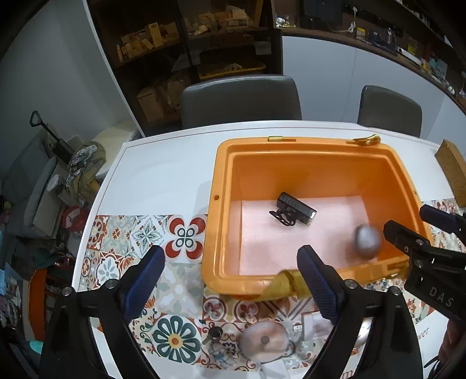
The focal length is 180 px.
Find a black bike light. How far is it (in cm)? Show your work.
Location: (294, 211)
Endpoints: (285, 225), (300, 200)
Apparent span = sqrt((300 - 285)^2 + (225 - 200)^2) = 29 px
Physical span: about 4.9 cm
Distance = focal length * physical span / apparent span = 180 * 4.9 / 29 = 30.4 cm
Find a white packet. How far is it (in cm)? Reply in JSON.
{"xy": [309, 324], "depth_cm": 21.6}
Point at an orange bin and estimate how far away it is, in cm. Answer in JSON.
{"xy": [214, 204], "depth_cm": 18.9}
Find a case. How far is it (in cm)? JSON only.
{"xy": [367, 240], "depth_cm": 22.0}
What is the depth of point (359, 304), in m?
0.05
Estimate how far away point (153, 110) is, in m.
0.95
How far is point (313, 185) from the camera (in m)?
0.29
